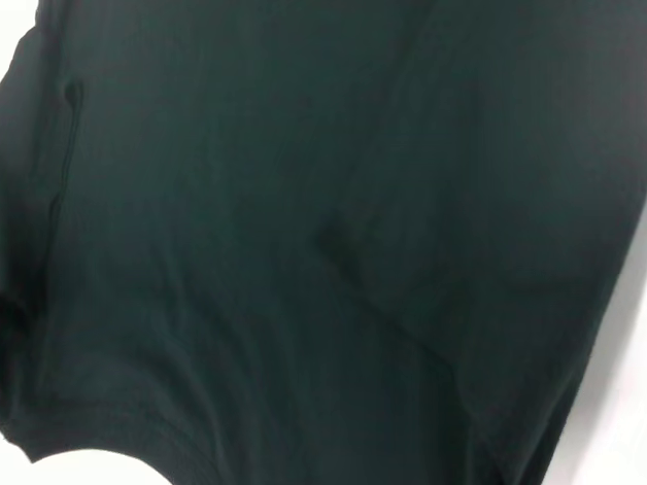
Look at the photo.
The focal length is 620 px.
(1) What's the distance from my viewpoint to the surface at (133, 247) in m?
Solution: about 0.403m
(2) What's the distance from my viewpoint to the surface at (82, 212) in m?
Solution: about 0.438m
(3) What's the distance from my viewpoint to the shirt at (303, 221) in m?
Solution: about 0.322m
